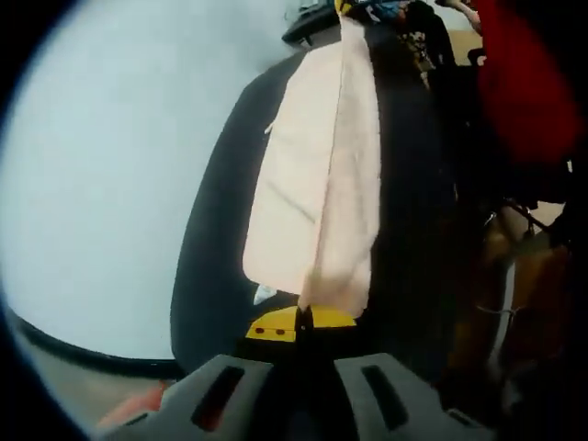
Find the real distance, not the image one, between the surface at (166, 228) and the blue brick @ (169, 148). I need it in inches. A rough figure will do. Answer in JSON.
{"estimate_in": null}
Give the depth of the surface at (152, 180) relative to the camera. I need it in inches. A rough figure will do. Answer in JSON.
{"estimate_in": 19}
